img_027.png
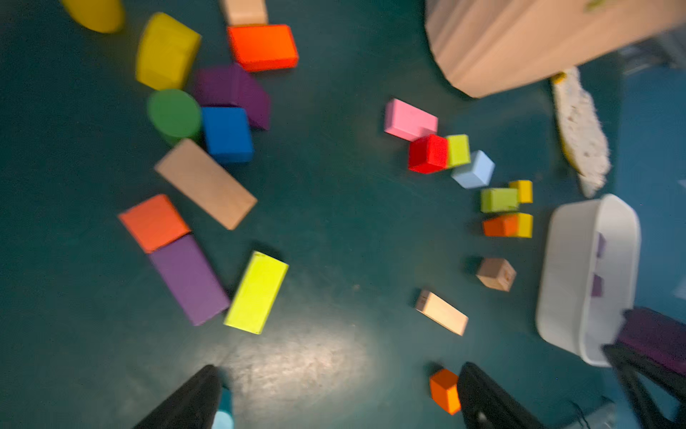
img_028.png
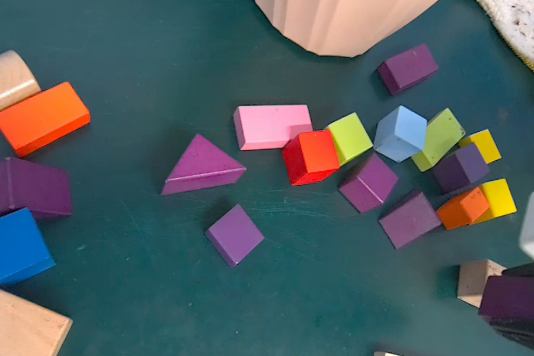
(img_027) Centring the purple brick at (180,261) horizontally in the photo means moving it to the right.
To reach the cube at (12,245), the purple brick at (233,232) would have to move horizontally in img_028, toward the left.
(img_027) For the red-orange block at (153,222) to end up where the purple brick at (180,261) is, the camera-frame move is 14 mm right, 27 mm down and 7 mm forward.
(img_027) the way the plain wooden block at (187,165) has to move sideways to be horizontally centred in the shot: right.
